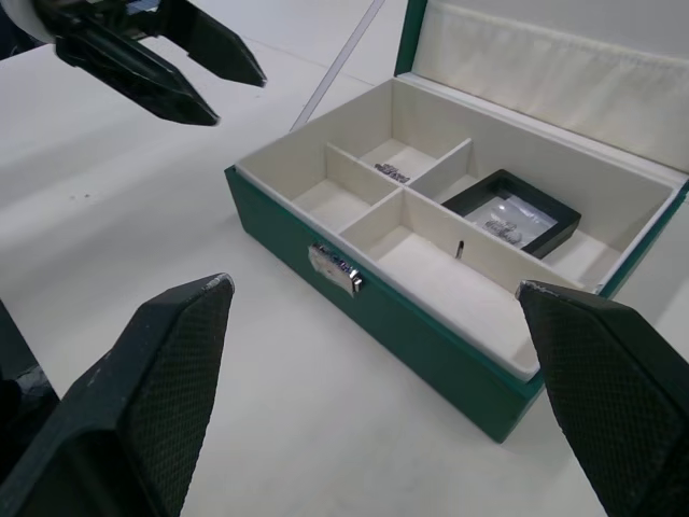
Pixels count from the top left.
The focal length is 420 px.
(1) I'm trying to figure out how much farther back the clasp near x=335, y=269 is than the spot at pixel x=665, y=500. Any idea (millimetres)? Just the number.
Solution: 163
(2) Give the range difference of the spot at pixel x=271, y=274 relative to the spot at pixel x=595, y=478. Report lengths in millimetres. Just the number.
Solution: 215
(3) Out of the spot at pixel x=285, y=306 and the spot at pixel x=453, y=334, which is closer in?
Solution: spot at pixel x=453, y=334
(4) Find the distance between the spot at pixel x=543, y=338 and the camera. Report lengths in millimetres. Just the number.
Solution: 94
